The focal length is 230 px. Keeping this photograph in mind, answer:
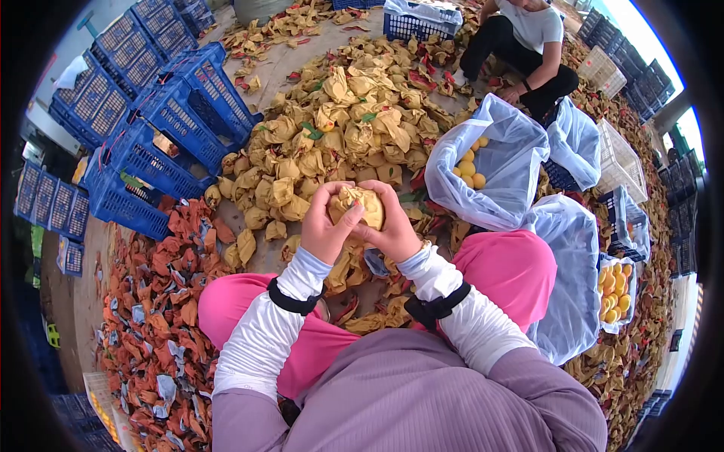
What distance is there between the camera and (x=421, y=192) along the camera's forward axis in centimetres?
83.3

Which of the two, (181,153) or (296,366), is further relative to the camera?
(181,153)

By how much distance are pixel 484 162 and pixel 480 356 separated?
2.547ft

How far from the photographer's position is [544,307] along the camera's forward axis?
1.033ft

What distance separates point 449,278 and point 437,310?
60 mm

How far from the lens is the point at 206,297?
0.324 metres

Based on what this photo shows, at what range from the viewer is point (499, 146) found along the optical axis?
0.799 metres

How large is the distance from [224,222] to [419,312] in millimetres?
836

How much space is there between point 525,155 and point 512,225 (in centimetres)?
35.7

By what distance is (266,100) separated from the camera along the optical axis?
1.014m

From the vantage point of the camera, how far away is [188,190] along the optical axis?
77.7 cm

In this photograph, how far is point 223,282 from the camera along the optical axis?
1.148ft

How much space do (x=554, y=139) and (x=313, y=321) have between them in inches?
41.01

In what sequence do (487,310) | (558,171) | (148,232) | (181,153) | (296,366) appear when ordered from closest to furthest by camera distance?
(487,310), (296,366), (148,232), (558,171), (181,153)

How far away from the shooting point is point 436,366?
0.297 m

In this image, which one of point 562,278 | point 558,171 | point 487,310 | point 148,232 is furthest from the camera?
point 558,171

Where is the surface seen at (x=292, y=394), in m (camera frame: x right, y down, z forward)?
(-0.134, 0.333, 0.373)

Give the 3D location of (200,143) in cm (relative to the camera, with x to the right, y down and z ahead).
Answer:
(-63.0, -35.4, 71.9)

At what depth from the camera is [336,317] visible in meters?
0.727

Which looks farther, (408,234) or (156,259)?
(156,259)

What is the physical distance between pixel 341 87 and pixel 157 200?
101.2 centimetres

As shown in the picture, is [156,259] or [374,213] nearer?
[374,213]

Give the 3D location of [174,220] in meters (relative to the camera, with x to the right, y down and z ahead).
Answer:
(-0.763, -0.049, 0.738)
